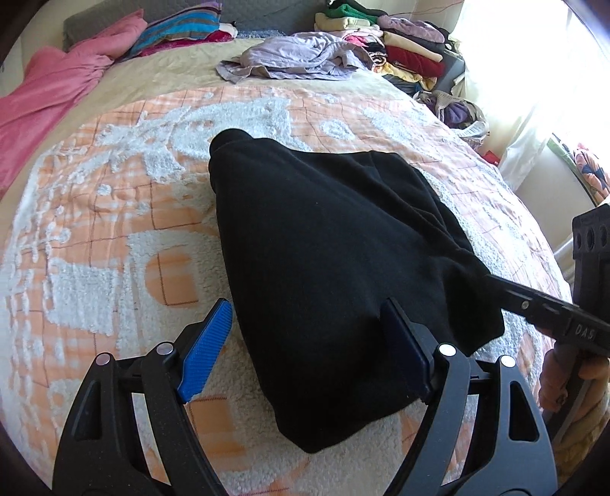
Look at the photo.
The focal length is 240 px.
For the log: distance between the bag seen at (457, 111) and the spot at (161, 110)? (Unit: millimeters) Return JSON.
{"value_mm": 1551}
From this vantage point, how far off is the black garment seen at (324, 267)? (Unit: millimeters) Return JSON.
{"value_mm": 125}
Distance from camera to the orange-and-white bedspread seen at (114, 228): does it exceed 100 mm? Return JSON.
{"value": true}
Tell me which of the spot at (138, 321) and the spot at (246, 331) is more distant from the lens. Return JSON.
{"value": "spot at (138, 321)"}
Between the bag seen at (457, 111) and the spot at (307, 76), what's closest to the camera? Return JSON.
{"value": "spot at (307, 76)"}
